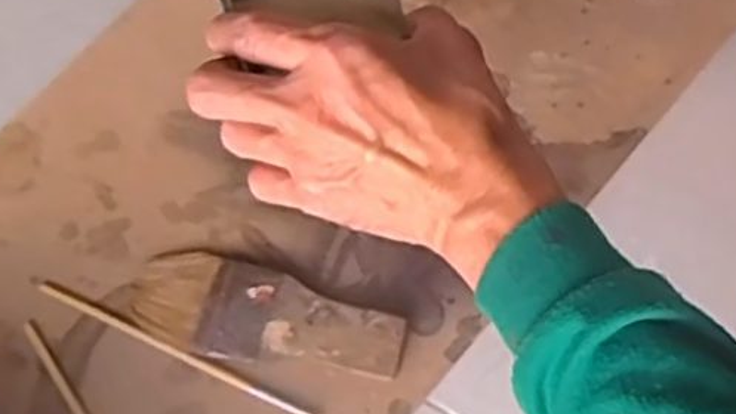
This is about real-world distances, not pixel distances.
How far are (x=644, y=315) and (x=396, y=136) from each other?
0.399 feet

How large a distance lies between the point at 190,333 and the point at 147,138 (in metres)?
0.125

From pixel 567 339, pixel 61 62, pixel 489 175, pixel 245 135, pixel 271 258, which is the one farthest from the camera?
pixel 61 62

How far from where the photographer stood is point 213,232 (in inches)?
22.03

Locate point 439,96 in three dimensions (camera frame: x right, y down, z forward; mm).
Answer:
(29, -43, 357)

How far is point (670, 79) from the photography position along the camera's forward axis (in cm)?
54.4

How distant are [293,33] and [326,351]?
21.4 cm

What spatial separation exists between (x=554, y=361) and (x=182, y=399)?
0.294 metres

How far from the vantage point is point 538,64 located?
22.06 inches

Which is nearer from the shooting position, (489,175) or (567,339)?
(567,339)

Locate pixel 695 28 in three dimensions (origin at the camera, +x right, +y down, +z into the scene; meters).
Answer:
(0.206, -0.113, 0.551)

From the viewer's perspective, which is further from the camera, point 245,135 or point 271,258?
point 271,258

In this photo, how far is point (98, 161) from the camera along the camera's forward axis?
0.580 m

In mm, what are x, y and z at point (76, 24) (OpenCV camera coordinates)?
(-179, -115, 626)

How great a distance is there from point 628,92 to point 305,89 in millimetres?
260

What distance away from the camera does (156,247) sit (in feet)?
1.848

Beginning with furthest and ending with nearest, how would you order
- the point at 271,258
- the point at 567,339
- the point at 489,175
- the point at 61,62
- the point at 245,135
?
the point at 61,62 > the point at 271,258 > the point at 245,135 > the point at 489,175 > the point at 567,339

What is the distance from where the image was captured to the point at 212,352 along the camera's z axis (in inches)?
20.84

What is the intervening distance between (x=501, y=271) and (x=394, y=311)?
20.9 centimetres

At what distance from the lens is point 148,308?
1.786ft

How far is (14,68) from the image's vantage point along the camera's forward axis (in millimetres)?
622

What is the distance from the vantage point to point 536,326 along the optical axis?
30.5 cm
